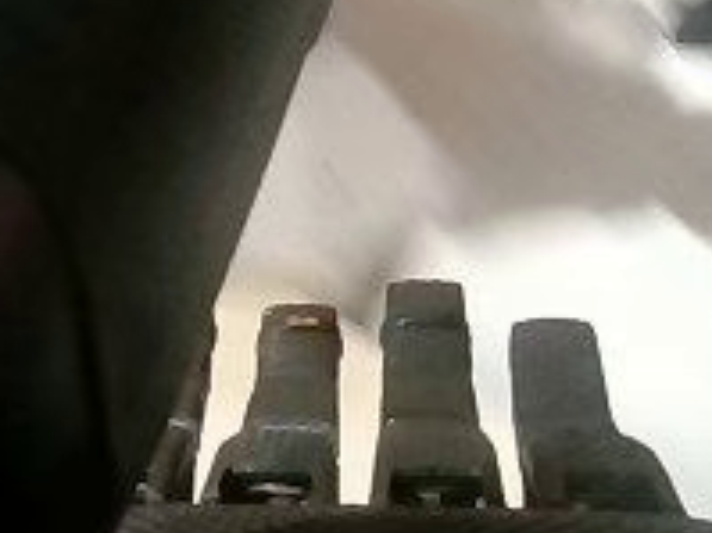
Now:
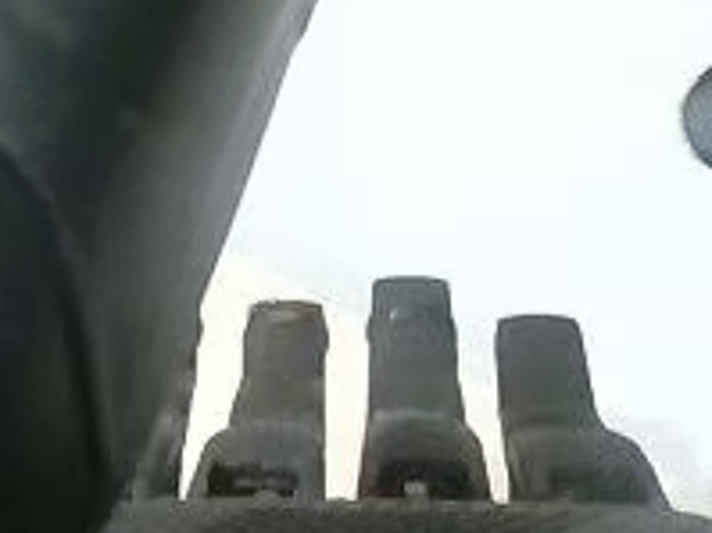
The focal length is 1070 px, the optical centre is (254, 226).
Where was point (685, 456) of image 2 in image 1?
out of view
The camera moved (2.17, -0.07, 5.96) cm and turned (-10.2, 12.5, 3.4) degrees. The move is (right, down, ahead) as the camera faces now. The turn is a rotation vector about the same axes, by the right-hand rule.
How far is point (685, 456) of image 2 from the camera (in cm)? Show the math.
Same point in image 1: out of view, so can't triangulate
Estimated depth: about 64.5 cm
